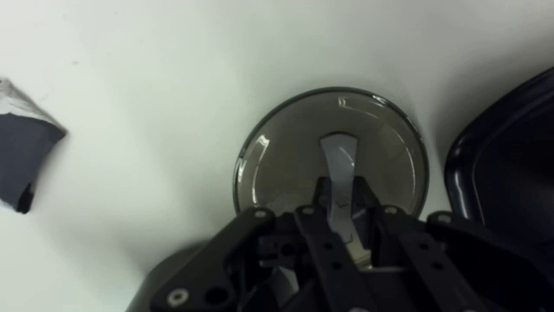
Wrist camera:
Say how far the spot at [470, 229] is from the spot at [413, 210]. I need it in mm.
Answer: They're about 86 millimetres apart.
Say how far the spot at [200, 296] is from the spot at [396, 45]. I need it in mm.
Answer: They're about 161 millimetres apart.
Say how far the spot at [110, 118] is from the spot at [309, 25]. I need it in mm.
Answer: They're about 124 millimetres apart.
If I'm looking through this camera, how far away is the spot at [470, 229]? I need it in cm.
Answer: I'd estimate 11 centimetres.
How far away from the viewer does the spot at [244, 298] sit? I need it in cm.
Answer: 10 centimetres or so.
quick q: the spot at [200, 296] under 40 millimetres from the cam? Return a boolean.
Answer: False
